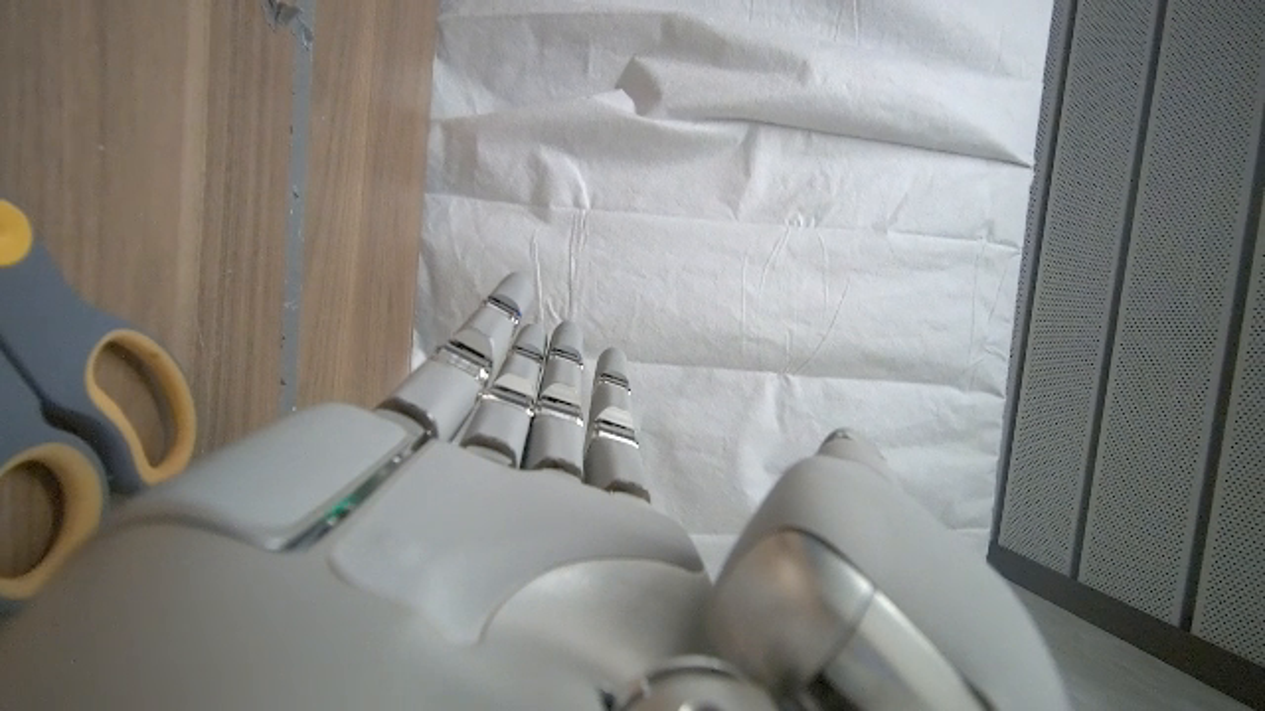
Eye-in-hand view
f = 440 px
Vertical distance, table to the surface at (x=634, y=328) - 26 centimeters
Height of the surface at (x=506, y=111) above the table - 9 centimeters
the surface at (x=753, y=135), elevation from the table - 40 centimeters
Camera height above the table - 15 centimeters
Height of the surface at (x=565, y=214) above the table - 17 centimeters
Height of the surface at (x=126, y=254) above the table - 0 centimeters
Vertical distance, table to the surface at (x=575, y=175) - 18 centimeters
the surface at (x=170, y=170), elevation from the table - 0 centimeters
